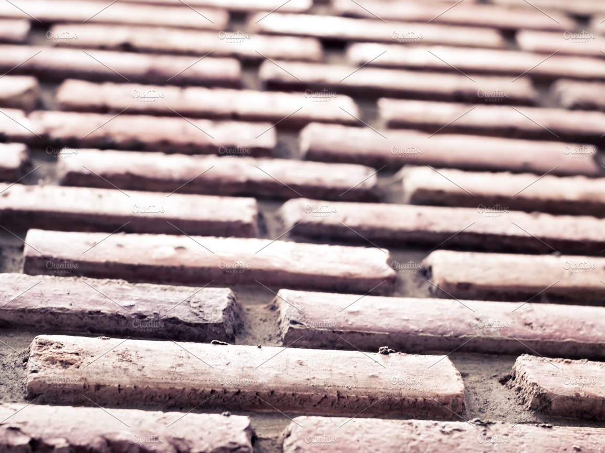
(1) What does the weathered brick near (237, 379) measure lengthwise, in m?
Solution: 0.213 metres.
